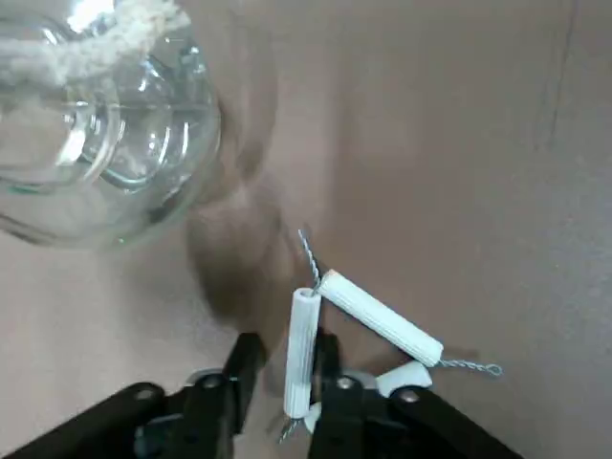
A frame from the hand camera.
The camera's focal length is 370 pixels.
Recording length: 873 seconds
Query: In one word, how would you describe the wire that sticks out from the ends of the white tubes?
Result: Twisted
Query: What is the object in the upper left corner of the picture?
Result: It is a clear glass vessel with a white rope-like wick in it.
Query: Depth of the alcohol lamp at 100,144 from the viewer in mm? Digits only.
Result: 86
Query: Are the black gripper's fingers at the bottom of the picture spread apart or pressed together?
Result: The gripper's fingers are spread apart.
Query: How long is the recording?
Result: The recording is 873 seconds long.
